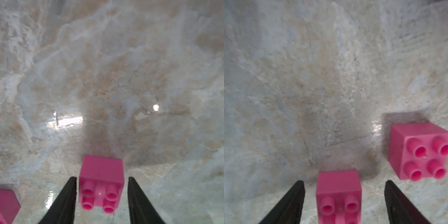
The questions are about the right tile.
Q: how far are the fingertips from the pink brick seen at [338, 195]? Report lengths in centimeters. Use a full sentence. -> The separation between the fingertips and the pink brick seen at [338, 195] measures 1.2 cm.
